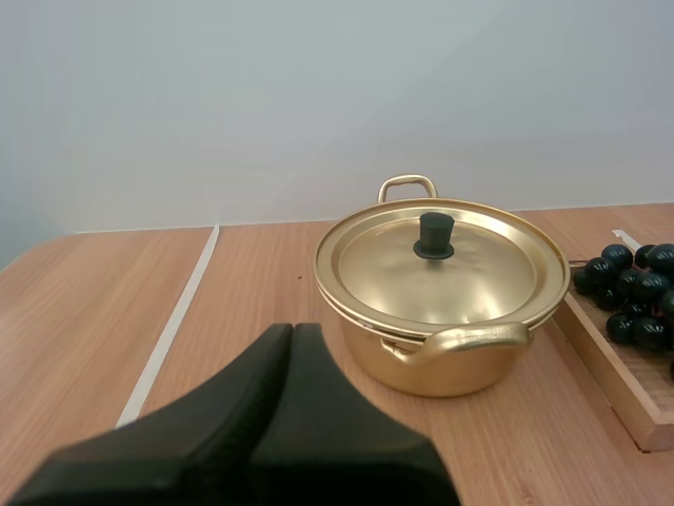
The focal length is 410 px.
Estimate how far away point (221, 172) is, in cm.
47.2
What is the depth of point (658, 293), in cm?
27.6
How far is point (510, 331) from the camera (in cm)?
19.7
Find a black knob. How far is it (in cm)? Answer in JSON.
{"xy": [436, 226], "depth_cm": 26.9}
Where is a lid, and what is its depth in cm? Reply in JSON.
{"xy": [415, 268], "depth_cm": 27.4}
